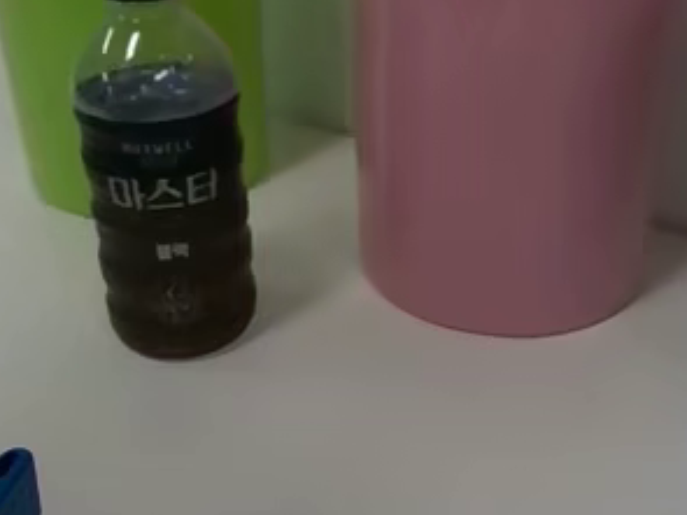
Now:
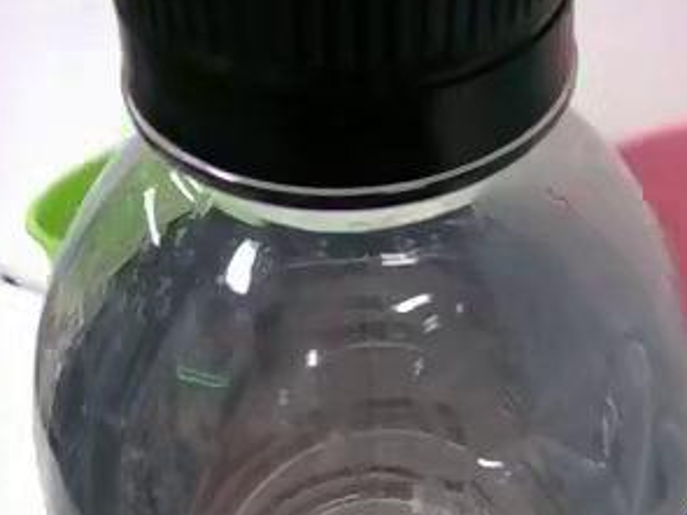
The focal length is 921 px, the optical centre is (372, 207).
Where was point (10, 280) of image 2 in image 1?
out of view
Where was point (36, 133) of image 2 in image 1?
out of view
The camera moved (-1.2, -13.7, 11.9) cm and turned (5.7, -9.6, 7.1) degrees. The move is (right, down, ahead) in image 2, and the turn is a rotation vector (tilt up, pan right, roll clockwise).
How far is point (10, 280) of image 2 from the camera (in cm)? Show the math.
Same point in image 1: out of view, so can't triangulate
Depth by eye ≈ 89.3 cm
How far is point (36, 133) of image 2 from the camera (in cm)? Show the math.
Same point in image 1: out of view, so can't triangulate
Depth by eye ≈ 72.6 cm
